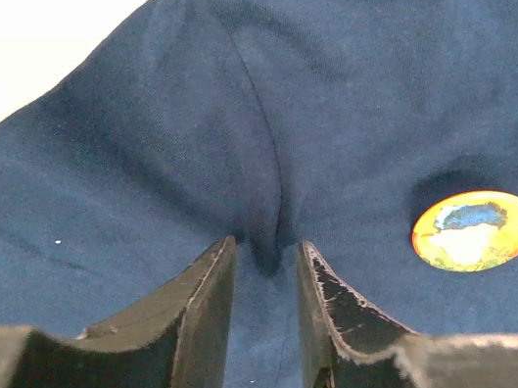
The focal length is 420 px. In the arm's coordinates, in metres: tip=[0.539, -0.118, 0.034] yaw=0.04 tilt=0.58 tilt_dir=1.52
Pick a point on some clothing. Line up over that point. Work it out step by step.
Clothing: at (354, 79)
Spot straight below the gripper: (265, 235)
Gap right in the picture ≈ 0.030 m
Gap up in the picture ≈ 0.057 m
Picture right, in the arm's axes = (cos(yaw), sin(yaw)) = (cos(0.04), sin(0.04)) = (0.999, 0.040)
Picture up, in the arm's axes = (-sin(yaw), cos(yaw)) = (-0.040, 0.999)
Move = gap right × picture right + gap up × picture up = 0.030 × (0.999, 0.040) + 0.057 × (-0.040, 0.999) = (0.028, 0.058) m
New position = tip + move = (0.539, -0.118) + (0.028, 0.058) = (0.567, -0.060) m
Length of the move = √(0.028² + 0.058²) = 0.064 m
Lined up already (within 0.02 m)? 0.064 ≥ 0.02, so no
